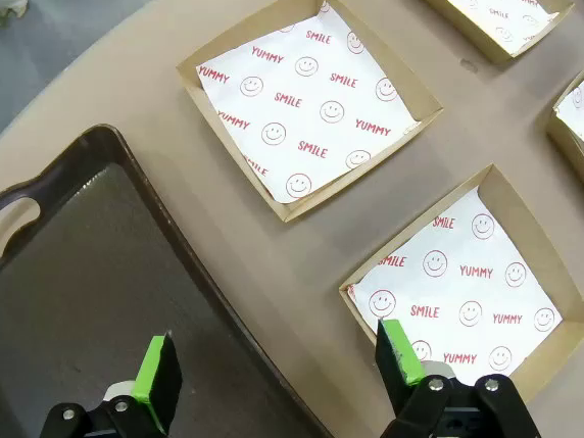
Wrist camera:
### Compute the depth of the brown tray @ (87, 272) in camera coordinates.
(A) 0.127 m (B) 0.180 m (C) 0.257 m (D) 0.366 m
C

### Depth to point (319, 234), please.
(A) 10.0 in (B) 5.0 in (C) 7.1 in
A

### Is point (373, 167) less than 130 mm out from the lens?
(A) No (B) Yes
A

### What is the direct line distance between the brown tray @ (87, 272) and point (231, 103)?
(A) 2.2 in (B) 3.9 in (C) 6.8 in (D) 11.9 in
C

